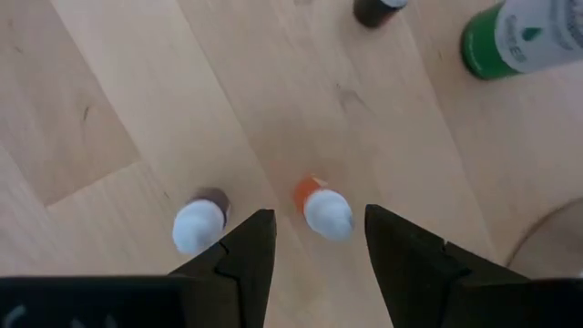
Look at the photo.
1. Switching this landscape shot to portrait by rotating it 90 degrees to the left, is the green bottle at column 515, row 36 below or above the orange food coloring bottle at column 321, row 209?
Above
2. If the orange food coloring bottle at column 321, row 209 and the green bottle at column 515, row 36 swapped places, which way would the green bottle at column 515, row 36 have to move across the image, left or right?
Left
